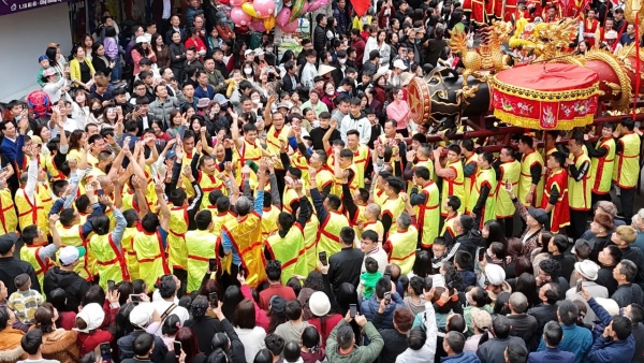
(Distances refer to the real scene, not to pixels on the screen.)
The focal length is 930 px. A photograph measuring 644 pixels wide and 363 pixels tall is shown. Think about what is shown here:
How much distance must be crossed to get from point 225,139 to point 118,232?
2440mm

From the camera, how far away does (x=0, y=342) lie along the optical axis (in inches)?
238

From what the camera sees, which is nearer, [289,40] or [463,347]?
[463,347]

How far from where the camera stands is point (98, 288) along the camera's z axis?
21.0 feet

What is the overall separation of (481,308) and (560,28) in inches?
190

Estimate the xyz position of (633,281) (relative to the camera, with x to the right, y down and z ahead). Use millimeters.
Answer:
(2242, 719, 6694)

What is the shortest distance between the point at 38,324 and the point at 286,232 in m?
2.24

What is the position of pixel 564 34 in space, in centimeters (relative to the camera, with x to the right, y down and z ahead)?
(269, -163, 1022)

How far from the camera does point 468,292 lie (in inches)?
260

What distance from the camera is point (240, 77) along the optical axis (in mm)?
12223

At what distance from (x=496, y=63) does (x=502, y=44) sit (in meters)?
0.50

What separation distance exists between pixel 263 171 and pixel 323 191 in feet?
1.97

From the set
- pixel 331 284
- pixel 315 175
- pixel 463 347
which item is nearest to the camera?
pixel 463 347

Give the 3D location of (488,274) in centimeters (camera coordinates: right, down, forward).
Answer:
(120, 67, 673)

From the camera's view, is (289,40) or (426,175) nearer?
(426,175)

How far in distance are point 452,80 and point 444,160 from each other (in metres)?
1.46

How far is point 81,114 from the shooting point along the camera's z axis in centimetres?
1096

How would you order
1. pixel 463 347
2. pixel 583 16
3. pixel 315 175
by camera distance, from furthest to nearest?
pixel 583 16, pixel 315 175, pixel 463 347

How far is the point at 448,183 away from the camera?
29.6 ft

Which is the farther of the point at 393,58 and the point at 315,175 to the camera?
the point at 393,58

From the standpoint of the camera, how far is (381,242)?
25.6 feet

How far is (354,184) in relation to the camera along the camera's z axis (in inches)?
369

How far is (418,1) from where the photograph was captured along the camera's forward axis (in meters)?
17.1
